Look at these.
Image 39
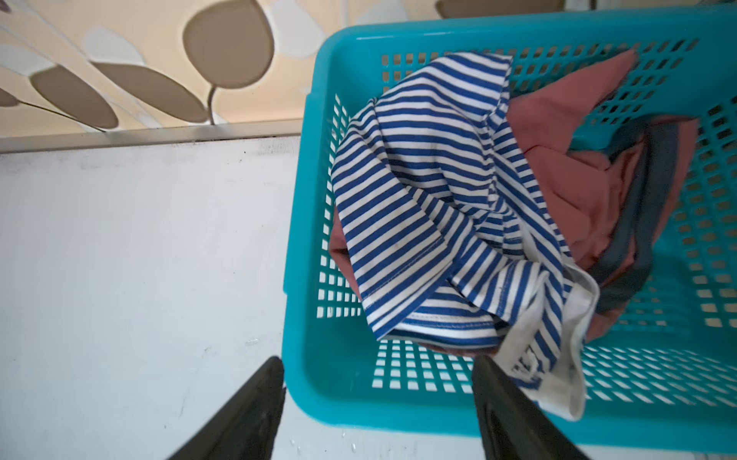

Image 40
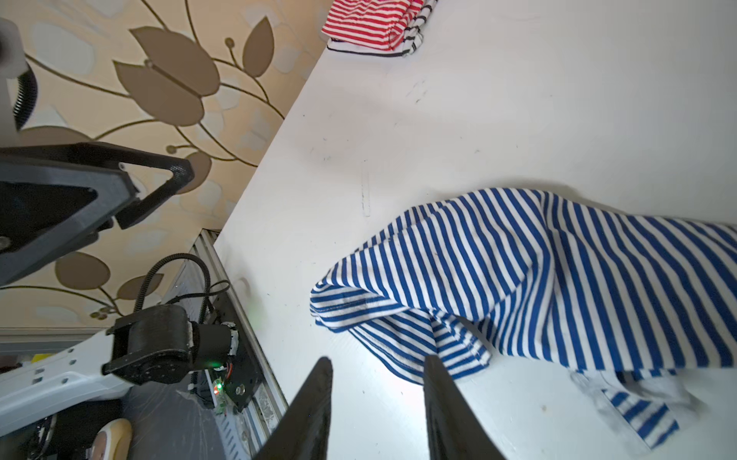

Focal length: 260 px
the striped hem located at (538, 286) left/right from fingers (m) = 0.122 to the right
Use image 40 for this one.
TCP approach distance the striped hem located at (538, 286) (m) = 0.088
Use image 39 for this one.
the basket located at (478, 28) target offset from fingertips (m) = 0.082 to the right, 0.125 up and 0.180 forward
